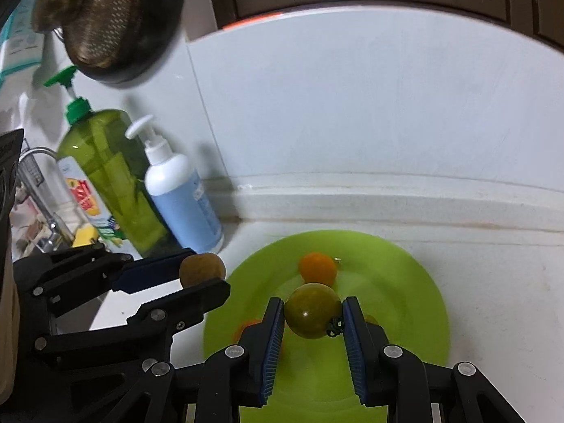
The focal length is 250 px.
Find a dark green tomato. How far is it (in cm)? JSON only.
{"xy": [310, 308], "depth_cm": 11.2}
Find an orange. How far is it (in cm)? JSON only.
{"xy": [317, 268], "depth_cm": 23.3}
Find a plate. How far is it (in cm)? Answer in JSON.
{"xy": [314, 413], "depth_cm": 15.8}
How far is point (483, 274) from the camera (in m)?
0.230
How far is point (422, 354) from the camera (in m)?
0.174
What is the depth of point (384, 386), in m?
0.065
